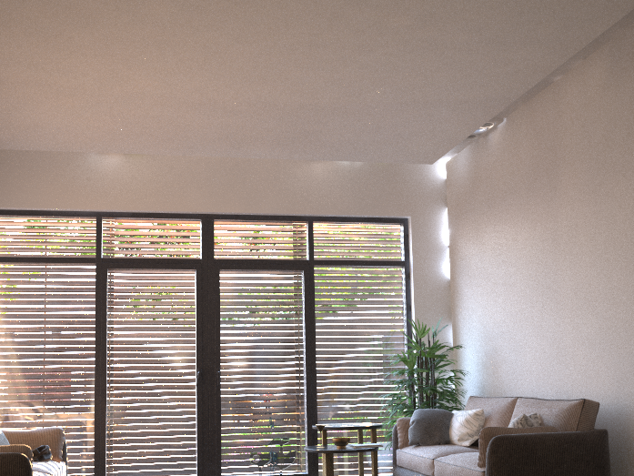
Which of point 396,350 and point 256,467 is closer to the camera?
point 256,467

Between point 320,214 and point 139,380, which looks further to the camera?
point 320,214

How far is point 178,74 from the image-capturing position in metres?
6.22

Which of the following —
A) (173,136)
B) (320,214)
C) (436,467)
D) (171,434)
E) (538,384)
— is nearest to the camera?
(436,467)

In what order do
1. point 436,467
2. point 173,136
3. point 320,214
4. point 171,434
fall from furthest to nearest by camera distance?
point 320,214
point 171,434
point 173,136
point 436,467

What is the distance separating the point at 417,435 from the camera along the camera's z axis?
711 cm

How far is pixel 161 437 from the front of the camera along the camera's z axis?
832cm

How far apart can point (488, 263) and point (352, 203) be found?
1748mm

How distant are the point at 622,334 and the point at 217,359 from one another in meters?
4.29

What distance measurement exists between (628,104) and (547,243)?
4.94 feet

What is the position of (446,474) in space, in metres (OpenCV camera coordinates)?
(1.00, 1.83, 6.12)

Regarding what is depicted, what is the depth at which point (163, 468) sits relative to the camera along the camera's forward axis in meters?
8.27

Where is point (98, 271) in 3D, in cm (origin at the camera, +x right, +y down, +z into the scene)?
(-229, 36, 843)

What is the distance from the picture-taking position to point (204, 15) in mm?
5260

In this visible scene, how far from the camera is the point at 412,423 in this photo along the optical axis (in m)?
7.24

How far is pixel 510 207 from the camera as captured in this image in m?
7.66

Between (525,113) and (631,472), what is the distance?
334cm

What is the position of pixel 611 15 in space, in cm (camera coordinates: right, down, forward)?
(194, -145, 542)

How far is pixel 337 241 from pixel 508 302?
2.24 metres

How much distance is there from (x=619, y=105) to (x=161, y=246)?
4.86 m

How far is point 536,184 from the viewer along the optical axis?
717cm

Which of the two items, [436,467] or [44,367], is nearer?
[436,467]

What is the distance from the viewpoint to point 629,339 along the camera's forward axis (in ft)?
18.7
